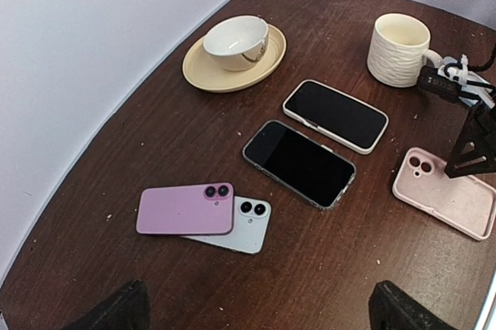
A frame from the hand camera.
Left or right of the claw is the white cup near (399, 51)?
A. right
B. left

A

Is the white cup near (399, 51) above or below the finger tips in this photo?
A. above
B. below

A

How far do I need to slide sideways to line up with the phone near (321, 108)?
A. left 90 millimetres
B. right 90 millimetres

B

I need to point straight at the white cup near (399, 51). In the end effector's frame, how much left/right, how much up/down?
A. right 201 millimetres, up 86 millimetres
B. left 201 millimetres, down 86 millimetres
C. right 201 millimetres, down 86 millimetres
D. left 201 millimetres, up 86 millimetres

A

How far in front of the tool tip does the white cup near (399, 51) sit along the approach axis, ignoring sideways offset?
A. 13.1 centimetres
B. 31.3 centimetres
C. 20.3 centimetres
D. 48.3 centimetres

B

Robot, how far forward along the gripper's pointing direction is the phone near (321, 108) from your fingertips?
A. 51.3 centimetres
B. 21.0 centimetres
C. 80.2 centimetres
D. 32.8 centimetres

D

